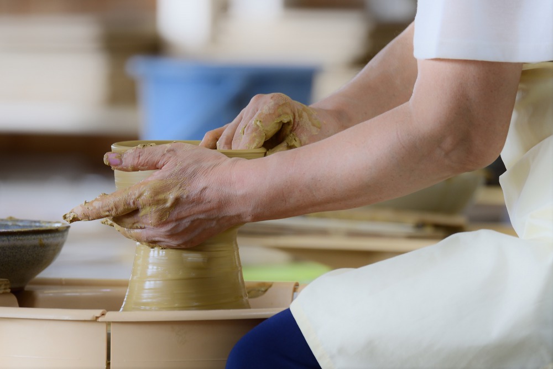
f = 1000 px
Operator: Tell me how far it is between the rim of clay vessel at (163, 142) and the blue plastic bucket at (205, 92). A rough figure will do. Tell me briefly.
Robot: About 1354 millimeters.
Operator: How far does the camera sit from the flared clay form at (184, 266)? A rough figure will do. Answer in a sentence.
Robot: I'd estimate 924 millimeters.
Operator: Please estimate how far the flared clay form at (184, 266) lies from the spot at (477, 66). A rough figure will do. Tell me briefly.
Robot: Close to 331 millimeters.
